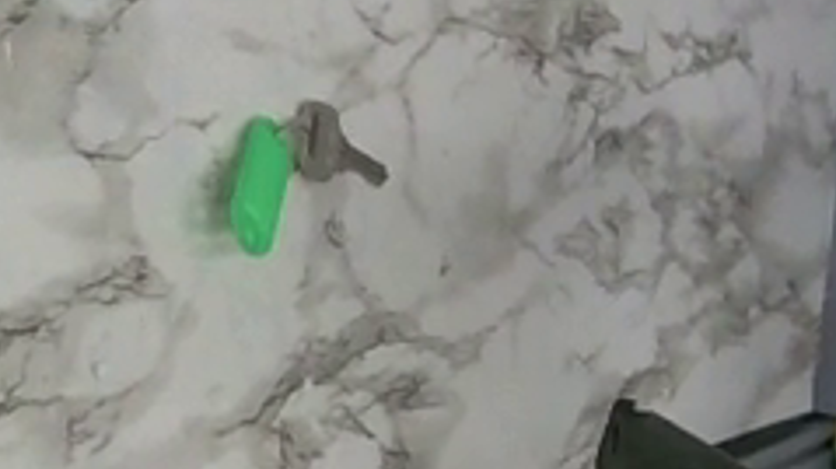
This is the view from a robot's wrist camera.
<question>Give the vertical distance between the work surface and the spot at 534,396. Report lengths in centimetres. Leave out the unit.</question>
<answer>0.0</answer>
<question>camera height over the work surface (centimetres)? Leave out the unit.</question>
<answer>28.7</answer>
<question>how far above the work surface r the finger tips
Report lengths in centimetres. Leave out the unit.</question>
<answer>18.7</answer>
